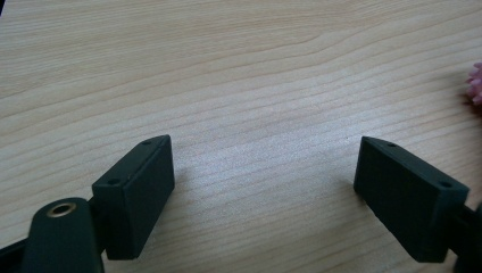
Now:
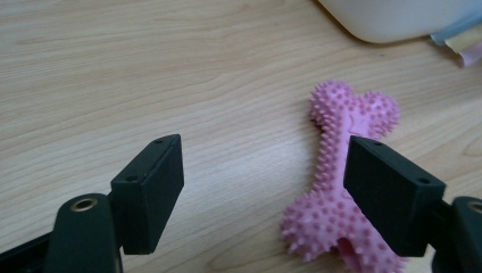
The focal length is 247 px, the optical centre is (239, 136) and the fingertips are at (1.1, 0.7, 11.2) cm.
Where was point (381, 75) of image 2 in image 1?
out of view
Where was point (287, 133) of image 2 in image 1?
[431, 120]
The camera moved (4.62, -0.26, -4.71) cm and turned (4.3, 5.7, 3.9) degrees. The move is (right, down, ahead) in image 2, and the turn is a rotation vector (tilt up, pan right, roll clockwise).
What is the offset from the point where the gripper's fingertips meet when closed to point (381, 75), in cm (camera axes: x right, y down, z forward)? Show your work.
Same point in image 1: out of view, so can't triangulate
Estimated depth ≈ 21.3 cm
Right of the camera = (x - centre x) × depth / focal length = (381 - 239) × 21.3 / 247 = 12.2 cm
Down from the camera = (y - centre y) × depth / focal length = (75 - 136) × 21.3 / 247 = -5.3 cm
Offset = (right, down, depth) - fingertips = (12.2, -5.3, 21.3) - (1.1, 0.7, 11.2) = (11.1, -6.0, 10.1) cm
Between the fingers? no
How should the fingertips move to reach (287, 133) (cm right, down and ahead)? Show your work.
Same point in image 1: (431, 120)
Lens distortion: small
With the camera's turn undone = (431, 120) rotated by (-4.3, -5.7, -3.9) degrees = (393, 128)
Shift in x = 393 - 287 = 106 px
Pixels from centre = 393 - 239 = 154 px
Depth = (focal length × move right - pixels from centre × move ahead) / shift = (247 × 4.62 - 154 × (-4.71)) / 106 = (1141.14 - (-725.34)) / 106 = 1866.48 / 106 = 17.6 cm
Right of the camera = (x - centre x) × depth / focal length = (287 - 239) × 17.6 / 247 = 3.4 cm
Down from the camera = (y - centre y) × depth / focal length = (133 - 136) × 17.6 / 247 = -0.2 cm
Offset = (right, down, depth) - fingertips = (3.4, -0.2, 17.6) - (1.1, 0.7, 11.2) = (2.3, -0.9, 6.4) cm
Between the fingers? no
